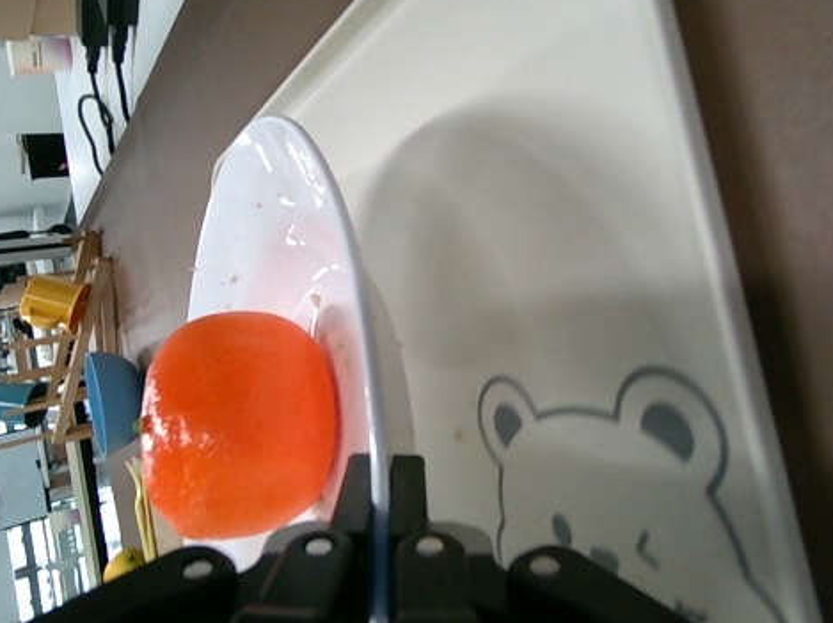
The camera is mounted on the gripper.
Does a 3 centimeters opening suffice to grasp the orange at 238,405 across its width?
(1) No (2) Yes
(1) No
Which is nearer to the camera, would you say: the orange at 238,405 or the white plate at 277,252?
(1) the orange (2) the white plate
(1) the orange
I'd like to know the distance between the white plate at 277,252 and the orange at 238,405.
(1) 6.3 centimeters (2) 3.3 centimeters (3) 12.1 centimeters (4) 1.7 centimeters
(1) 6.3 centimeters
